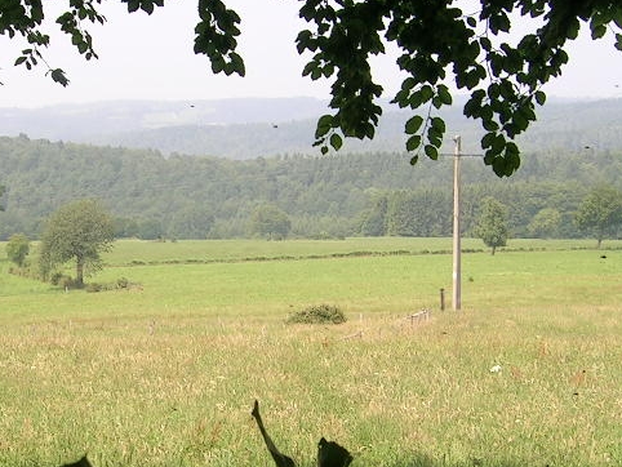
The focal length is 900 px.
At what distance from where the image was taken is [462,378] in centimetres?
1642

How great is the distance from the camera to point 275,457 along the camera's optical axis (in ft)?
1.66

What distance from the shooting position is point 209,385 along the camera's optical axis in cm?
1572

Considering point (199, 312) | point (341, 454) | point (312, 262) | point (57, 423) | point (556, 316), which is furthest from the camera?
point (312, 262)

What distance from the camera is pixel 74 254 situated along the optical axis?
75.8 meters

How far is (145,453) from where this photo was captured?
10.4m

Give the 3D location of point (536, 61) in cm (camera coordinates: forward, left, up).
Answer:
(439, -102, 78)

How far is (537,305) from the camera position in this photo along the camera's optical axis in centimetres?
4259

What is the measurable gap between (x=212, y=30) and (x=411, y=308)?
1515 inches

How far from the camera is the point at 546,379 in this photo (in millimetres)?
16343

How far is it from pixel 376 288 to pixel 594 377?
1598 inches

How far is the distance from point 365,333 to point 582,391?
10024mm

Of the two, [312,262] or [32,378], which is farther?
[312,262]

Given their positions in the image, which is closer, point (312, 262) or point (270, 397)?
point (270, 397)

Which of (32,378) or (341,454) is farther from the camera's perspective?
(32,378)

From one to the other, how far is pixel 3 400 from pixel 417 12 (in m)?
12.0

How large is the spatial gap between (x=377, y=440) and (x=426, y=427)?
101 cm

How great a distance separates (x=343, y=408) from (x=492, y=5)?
1012 centimetres

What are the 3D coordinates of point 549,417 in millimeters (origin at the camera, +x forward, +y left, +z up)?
(12890, -3313, -2595)

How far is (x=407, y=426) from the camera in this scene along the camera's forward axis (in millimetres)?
12198

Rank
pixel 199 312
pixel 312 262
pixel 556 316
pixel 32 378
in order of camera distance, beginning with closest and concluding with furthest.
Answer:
pixel 32 378
pixel 556 316
pixel 199 312
pixel 312 262

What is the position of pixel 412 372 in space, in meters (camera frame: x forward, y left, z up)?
(17.22, -1.90, -2.65)

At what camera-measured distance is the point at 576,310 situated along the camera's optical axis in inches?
1306
